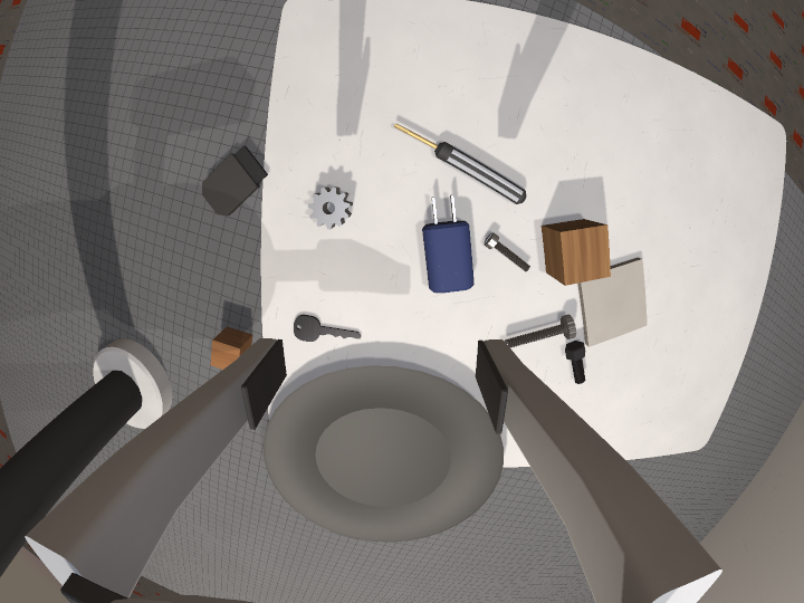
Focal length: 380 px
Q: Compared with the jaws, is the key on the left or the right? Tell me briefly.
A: Left, judging by the image.
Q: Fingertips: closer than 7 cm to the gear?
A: no
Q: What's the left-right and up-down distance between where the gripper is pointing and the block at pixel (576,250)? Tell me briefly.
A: Just 12.5 cm to the right and 3.6 cm up.
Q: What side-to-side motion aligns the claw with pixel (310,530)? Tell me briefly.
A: My estimate is 9.3 cm to the left.
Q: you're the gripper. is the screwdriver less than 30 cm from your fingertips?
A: yes
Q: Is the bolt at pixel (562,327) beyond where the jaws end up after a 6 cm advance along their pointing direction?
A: yes
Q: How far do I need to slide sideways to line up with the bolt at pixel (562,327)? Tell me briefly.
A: Around 13.3 cm to the right.
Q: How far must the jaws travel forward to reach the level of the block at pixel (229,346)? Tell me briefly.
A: Estimated 9.6 cm.
